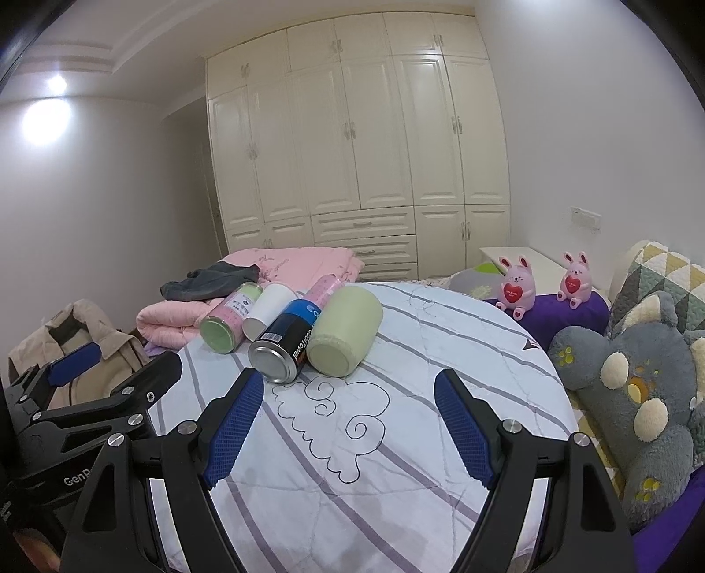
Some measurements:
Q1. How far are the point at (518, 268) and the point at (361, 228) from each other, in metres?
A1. About 1.56 meters, straight-line.

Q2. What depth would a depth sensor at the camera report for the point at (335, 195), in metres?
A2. Roughly 1.98 meters.

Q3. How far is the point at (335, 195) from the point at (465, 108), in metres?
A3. It comes to 1.25 meters.

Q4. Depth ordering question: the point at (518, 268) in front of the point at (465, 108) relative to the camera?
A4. yes

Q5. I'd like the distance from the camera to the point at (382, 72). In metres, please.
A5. Estimated at 1.50 meters.

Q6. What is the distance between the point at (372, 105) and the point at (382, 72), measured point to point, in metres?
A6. Just about 0.31 meters.

